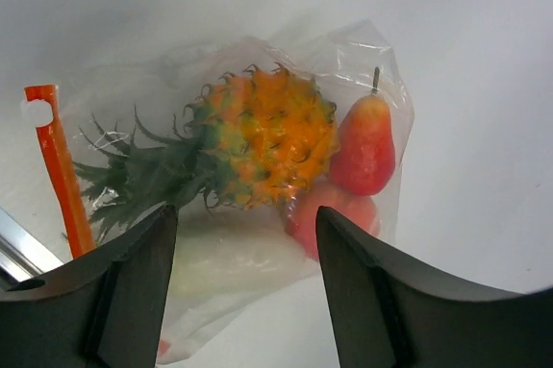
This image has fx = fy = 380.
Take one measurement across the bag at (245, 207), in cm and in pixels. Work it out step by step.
Real size ≈ 23.2 cm
Edges: (212, 45), (263, 295)
Apparent size = √((263 − 212)² + (295 − 45)²) = 255 px
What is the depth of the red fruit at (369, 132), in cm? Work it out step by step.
Real size ≈ 4.1 cm
Edges: (342, 125), (392, 138)
Apparent size = √((392 − 342)² + (138 − 125)²) = 52 px
Depth = focal length × real size ÷ apparent size = 380 × 4.1 ÷ 52 = 30.0 cm
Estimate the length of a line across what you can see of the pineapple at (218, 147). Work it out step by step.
Real size ≈ 18.9 cm
Edges: (88, 185), (334, 115)
Apparent size = √((334 − 88)² + (185 − 115)²) = 256 px
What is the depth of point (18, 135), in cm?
27.2
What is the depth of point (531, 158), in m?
0.517
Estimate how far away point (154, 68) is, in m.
0.307
